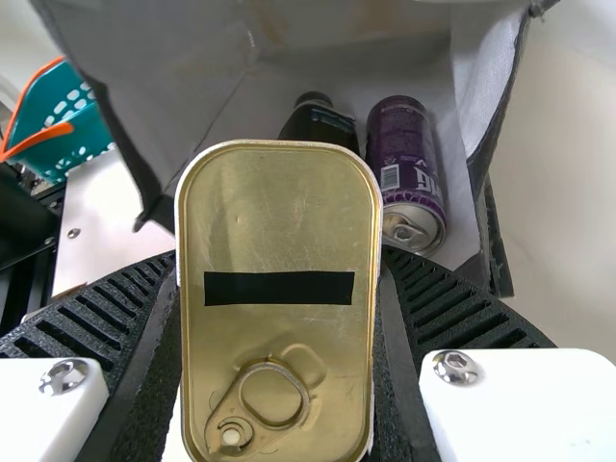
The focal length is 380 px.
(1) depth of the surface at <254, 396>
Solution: 102 millimeters
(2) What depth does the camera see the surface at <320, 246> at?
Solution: 103 millimeters
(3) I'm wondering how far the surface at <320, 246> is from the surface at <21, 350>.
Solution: 68 millimeters
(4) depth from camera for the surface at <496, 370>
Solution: 62 millimeters
